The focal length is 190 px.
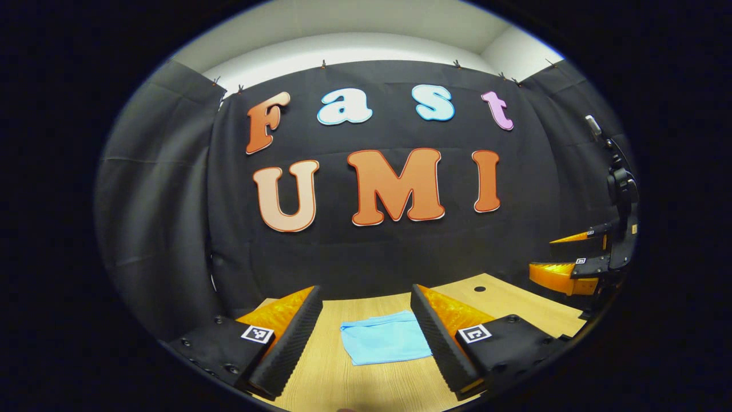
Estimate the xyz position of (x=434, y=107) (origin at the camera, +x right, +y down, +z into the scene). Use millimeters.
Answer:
(340, -563, 711)

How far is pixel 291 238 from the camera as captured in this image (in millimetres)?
727

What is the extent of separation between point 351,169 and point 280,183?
1.042ft

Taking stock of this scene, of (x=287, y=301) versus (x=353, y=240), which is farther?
(x=353, y=240)

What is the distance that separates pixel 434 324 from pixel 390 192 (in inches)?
25.46

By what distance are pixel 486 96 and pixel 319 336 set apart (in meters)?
1.558

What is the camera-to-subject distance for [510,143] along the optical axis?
737mm

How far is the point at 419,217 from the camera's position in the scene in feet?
2.334

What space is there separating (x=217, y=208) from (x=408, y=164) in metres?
0.941

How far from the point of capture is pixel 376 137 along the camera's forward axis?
720 millimetres

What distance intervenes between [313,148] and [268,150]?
241mm

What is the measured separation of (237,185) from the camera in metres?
0.759

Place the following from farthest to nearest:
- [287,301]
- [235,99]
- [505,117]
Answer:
1. [235,99]
2. [505,117]
3. [287,301]

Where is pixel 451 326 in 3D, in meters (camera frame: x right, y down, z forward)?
(0.048, 0.073, 0.073)

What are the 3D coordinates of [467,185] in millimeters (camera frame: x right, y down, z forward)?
(462, -124, 725)

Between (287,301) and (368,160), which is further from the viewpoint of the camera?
(368,160)

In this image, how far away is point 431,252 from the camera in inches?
28.96

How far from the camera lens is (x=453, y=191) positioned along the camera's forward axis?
72.2 centimetres

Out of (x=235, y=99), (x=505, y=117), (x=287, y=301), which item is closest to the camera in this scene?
(x=287, y=301)

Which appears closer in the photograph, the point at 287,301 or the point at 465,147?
the point at 287,301

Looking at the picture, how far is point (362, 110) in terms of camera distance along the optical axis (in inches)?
28.79

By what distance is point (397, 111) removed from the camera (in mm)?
717

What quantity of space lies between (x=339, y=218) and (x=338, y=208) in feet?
0.154
